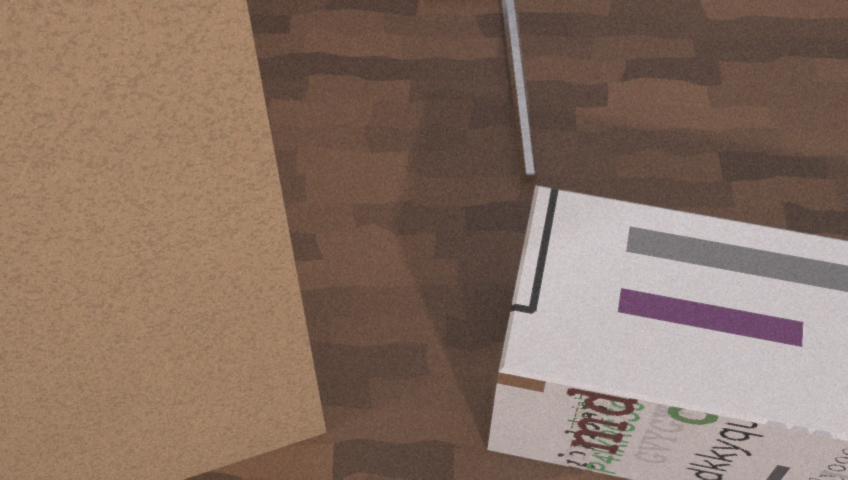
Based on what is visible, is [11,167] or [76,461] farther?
[76,461]

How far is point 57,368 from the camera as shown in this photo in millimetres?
187

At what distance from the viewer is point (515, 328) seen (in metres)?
0.215

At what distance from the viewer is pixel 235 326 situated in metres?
0.196

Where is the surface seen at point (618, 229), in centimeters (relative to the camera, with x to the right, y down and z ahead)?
(4.0, -0.2, 22.7)

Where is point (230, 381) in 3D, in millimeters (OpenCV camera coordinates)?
(-37, 27, 212)

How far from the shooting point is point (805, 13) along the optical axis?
315mm

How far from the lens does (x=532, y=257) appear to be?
0.733ft

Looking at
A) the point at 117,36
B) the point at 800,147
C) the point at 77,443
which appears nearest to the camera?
the point at 117,36

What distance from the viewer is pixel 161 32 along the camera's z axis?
0.435 ft

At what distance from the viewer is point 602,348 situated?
21.3cm

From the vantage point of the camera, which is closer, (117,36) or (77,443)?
(117,36)

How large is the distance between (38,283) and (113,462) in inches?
2.74

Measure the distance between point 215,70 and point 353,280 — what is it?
13.1 centimetres

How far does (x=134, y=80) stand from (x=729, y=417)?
0.126m

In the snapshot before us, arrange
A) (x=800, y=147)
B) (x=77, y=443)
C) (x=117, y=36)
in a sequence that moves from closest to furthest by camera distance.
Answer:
(x=117, y=36) < (x=77, y=443) < (x=800, y=147)

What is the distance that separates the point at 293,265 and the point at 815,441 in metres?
0.102

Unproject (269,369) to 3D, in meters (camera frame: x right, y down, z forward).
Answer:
(-0.030, 0.025, 0.213)

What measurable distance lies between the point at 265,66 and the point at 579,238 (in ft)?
0.386

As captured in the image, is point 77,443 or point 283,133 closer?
point 77,443

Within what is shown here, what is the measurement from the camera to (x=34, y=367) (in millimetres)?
184

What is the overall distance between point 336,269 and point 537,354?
0.241 ft

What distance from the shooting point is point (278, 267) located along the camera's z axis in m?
0.184
